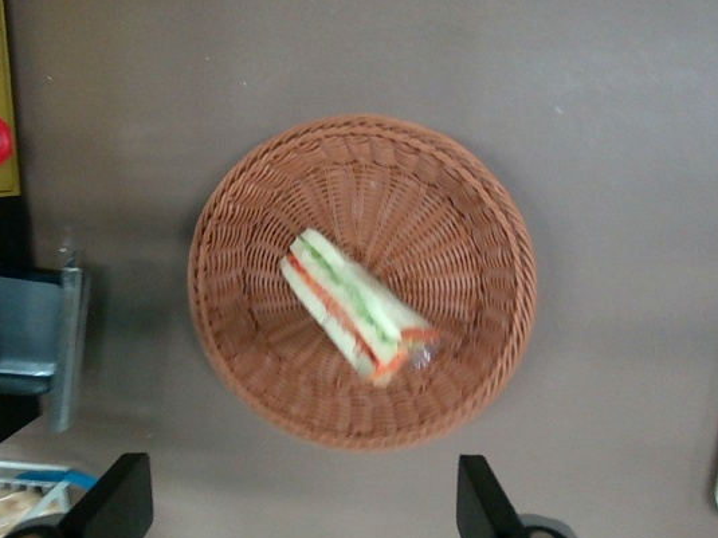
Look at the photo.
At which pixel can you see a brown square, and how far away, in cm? no brown square in view
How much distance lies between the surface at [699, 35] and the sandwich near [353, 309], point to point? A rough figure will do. 34 centimetres
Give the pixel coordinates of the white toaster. white toaster not found
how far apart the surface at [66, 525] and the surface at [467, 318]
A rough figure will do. 40 centimetres
